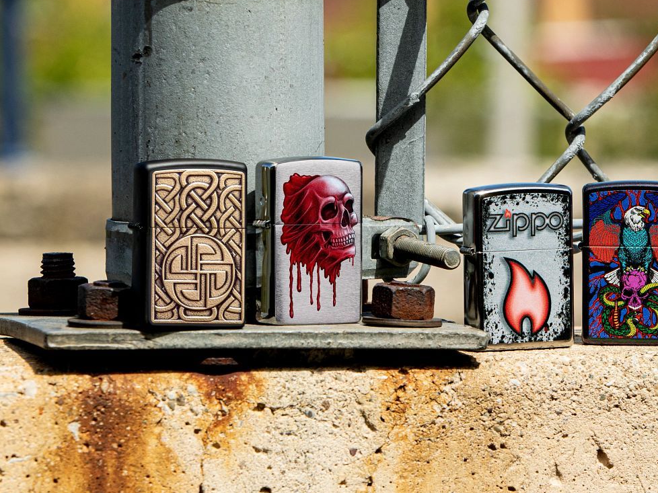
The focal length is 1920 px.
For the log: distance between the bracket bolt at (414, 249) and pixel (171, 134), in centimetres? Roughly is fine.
~10 cm.
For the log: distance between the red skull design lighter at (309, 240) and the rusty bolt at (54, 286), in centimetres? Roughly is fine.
~11 cm.
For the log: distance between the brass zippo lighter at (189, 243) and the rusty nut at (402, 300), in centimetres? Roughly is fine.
~8 cm.
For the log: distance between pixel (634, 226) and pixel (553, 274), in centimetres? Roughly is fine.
~4 cm.
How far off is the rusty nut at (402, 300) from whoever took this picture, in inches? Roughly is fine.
~27 in.
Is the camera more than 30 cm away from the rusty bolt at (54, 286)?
Yes.
